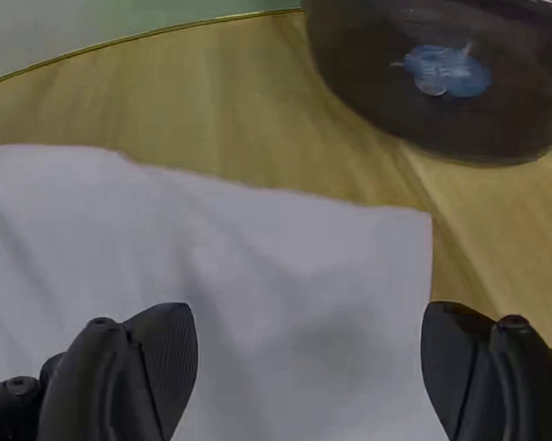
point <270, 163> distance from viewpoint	9.7 inches
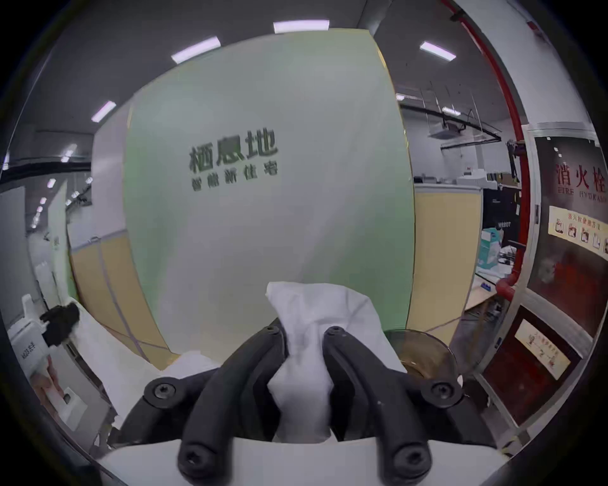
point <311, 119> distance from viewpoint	18.1 inches
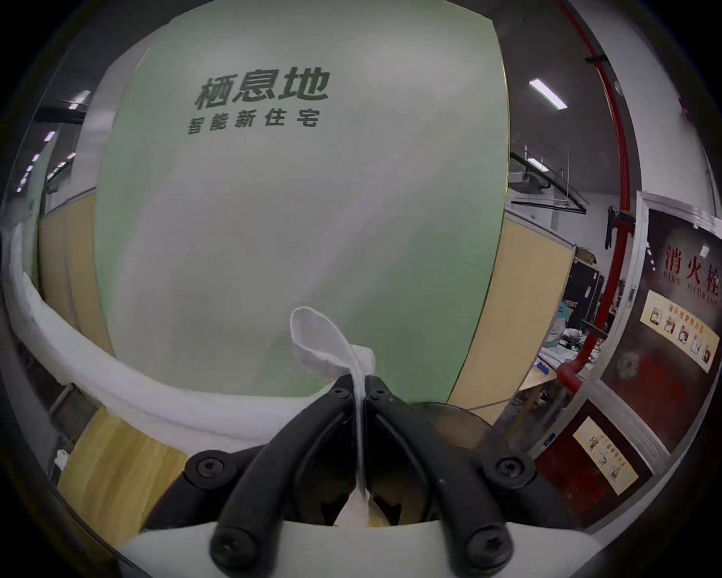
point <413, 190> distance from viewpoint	14.4 inches
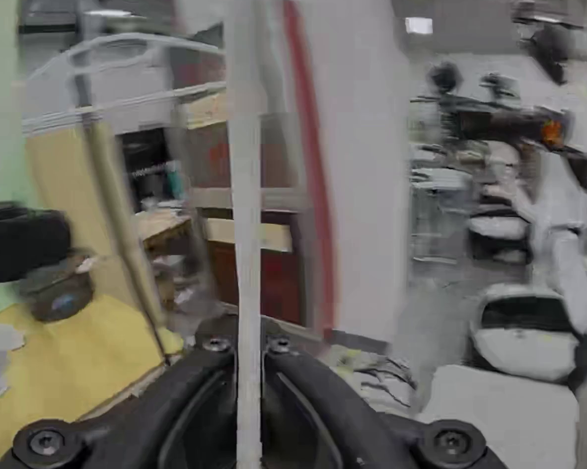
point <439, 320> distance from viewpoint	62.3 inches
